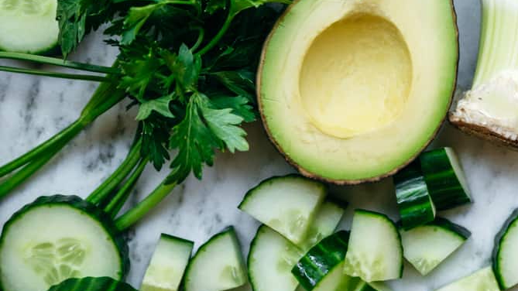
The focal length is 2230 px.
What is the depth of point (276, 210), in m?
0.80
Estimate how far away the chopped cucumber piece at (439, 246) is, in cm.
80.3
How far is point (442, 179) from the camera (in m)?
0.79
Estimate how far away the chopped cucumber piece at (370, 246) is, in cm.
80.1
